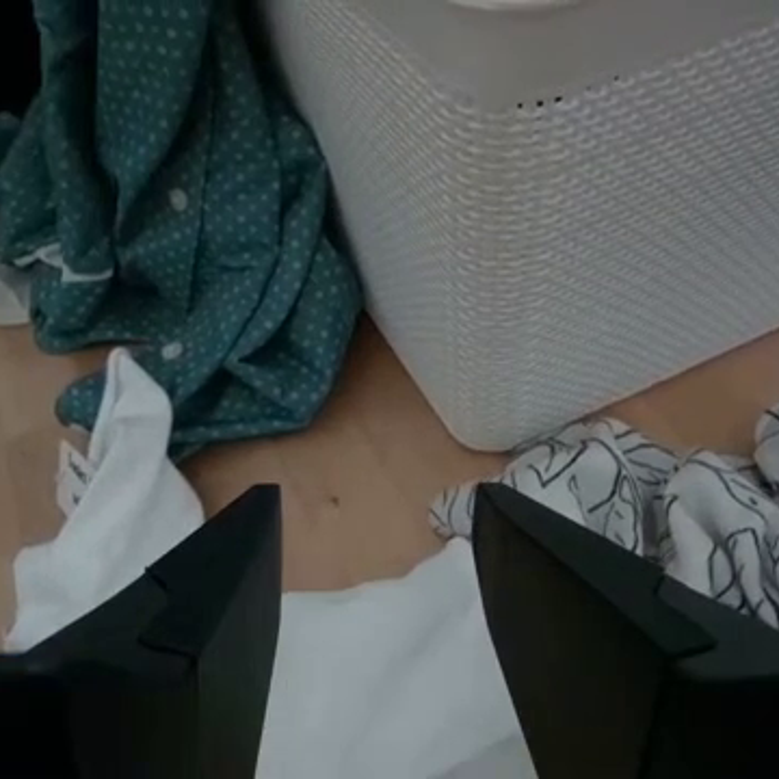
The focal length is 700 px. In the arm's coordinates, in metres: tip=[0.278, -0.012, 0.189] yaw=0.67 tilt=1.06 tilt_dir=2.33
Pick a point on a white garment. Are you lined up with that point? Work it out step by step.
White garment: pixel (122, 509)
Spot straight below the gripper: (421, 761)
Error right in the image ≈ -0.115 m
Error up in the image ≈ 0.095 m
Image right, in the arm's axes = (cos(yaw), sin(yaw)) = (cos(0.67), sin(0.67)) = (0.784, 0.621)
Image up, in the arm's axes = (-sin(yaw), cos(yaw)) = (-0.621, 0.784)
Move = error right * image right + error up * image up = -0.115 * (0.784, 0.621) + 0.095 * (-0.621, 0.784) = (-0.149, 0.003) m
Target = tip + move = (0.278, -0.012) + (-0.149, 0.003) = (0.129, -0.009) m
Distance to move = sqrt((-0.149)^2 + 0.003^2) = 0.149 m
Lined up (within 0.02 m)? 0.149 >= 0.02, so no
